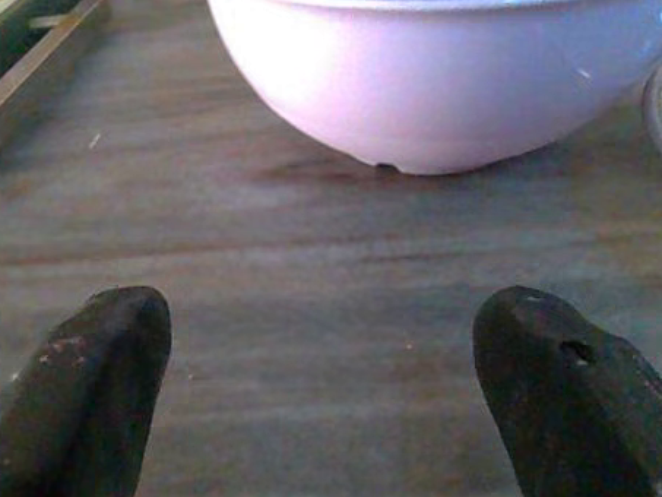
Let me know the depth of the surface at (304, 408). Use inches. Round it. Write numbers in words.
Five inches.

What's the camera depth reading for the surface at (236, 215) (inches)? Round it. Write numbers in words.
Seven inches.

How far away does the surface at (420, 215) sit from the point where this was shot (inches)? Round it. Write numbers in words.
Seven inches.

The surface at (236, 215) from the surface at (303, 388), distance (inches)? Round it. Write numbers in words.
Three inches.

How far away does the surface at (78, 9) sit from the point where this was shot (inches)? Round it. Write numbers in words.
Eleven inches.

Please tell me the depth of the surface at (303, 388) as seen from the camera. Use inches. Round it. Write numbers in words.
Five inches.

